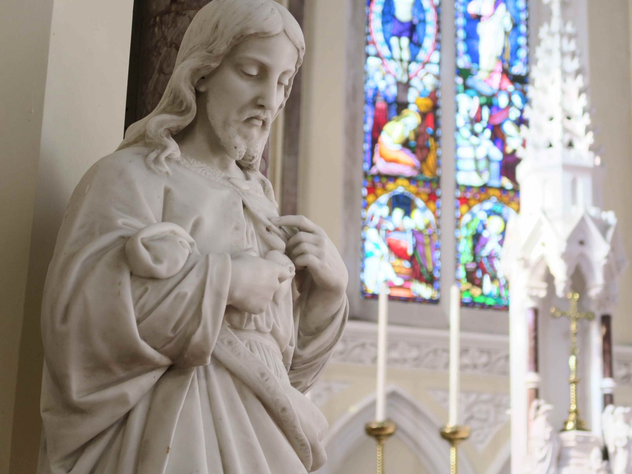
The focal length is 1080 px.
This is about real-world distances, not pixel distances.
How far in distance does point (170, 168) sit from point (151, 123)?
10 centimetres

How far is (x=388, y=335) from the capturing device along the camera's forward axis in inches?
310

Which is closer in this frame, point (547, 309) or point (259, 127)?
point (259, 127)

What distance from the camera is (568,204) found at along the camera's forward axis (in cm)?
635

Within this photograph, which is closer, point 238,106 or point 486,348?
point 238,106

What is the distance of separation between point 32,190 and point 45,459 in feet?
2.36

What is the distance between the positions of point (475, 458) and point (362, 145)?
2600mm

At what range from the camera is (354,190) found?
845 centimetres

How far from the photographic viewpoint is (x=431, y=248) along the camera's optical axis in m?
8.64

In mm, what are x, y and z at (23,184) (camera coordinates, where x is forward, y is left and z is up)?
(2406, 650, 117)

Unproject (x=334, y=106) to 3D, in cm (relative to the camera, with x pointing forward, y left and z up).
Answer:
(845, -14, 102)

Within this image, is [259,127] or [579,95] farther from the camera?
[579,95]

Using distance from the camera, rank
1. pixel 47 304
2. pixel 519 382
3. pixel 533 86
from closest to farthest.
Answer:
pixel 47 304
pixel 519 382
pixel 533 86

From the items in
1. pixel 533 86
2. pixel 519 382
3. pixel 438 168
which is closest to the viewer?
pixel 519 382

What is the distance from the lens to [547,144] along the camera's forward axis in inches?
257

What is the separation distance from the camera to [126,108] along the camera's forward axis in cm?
349

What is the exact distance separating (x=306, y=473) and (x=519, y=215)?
4730 millimetres

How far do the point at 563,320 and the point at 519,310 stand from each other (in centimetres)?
25

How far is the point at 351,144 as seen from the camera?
854 cm

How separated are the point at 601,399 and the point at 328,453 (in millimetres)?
2254

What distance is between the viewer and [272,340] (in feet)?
6.92

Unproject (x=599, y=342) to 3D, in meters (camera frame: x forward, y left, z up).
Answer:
(6.03, -1.58, -0.59)

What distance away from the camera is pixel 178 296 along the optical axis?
188cm
